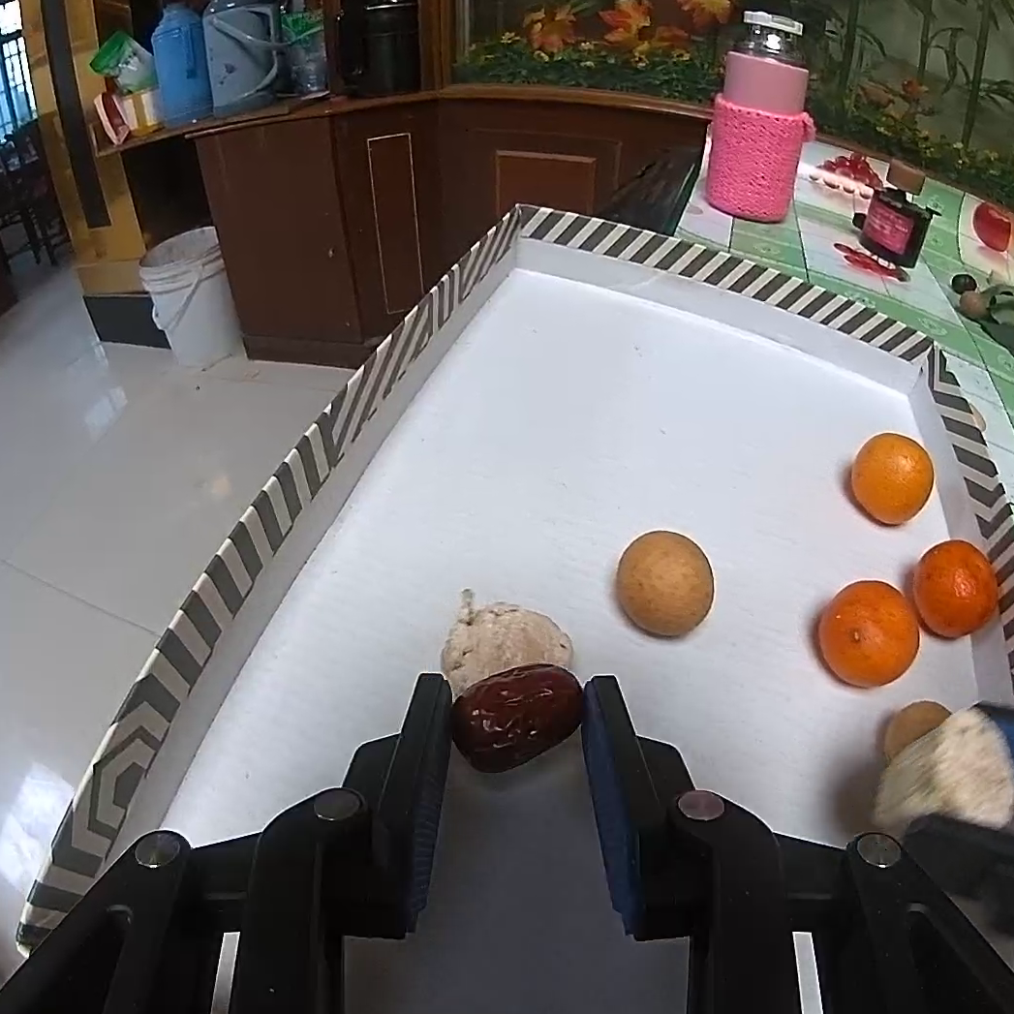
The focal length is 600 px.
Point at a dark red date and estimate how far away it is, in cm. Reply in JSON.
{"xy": [515, 717], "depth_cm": 11.1}
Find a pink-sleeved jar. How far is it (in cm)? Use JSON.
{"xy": [758, 138], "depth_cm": 35.4}
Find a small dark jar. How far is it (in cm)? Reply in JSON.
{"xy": [894, 221], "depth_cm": 36.8}
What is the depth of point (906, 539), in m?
0.190
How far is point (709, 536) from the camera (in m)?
0.184
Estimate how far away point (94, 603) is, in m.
1.043
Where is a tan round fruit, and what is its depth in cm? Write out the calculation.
Pixel: (663, 583)
Edges: (664, 530), (664, 638)
Apparent size = 638 - 530 = 108 px
True size: about 2.8 cm
Distance = focal length * true size / apparent size = 600 * 2.8 / 108 = 15.6 cm
